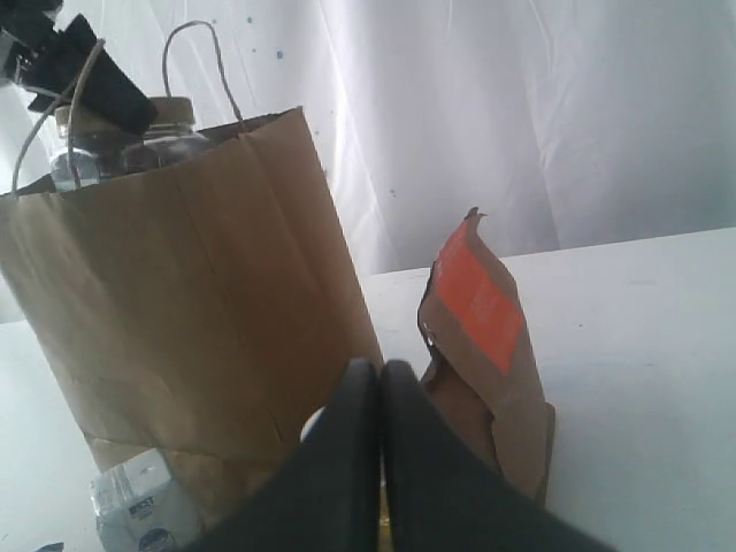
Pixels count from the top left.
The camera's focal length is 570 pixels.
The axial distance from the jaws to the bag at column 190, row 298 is 8 in.
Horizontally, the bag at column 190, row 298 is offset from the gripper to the left.
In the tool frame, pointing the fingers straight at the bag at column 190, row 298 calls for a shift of 4 in to the left and 3 in down.
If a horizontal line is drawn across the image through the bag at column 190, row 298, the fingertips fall below it.
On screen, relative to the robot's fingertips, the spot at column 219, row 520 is lower.
